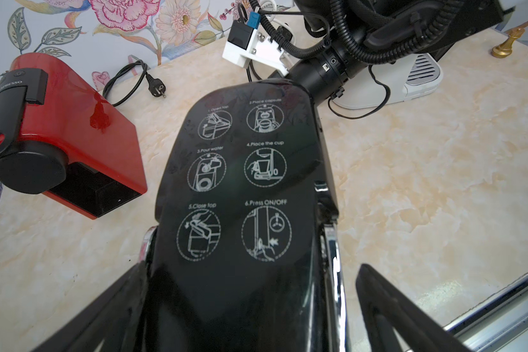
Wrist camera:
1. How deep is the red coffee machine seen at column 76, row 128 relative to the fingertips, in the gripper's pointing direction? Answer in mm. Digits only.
221
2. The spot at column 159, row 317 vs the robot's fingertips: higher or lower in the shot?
lower
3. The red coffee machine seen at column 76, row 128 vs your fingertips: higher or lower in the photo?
higher
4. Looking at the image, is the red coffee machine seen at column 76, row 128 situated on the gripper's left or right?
left
